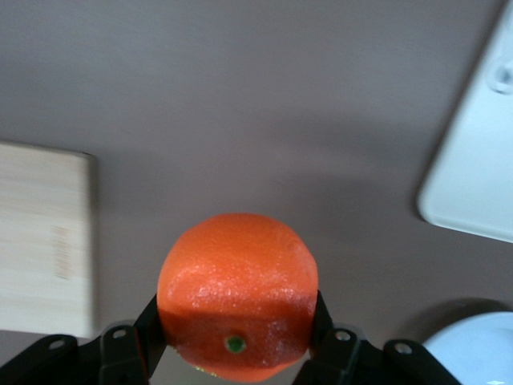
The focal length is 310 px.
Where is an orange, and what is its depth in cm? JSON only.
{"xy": [237, 288], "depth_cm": 11.4}
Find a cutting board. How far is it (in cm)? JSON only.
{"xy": [46, 196], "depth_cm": 32.9}
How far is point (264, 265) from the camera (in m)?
0.117
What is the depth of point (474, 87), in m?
0.322
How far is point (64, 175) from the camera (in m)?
0.322
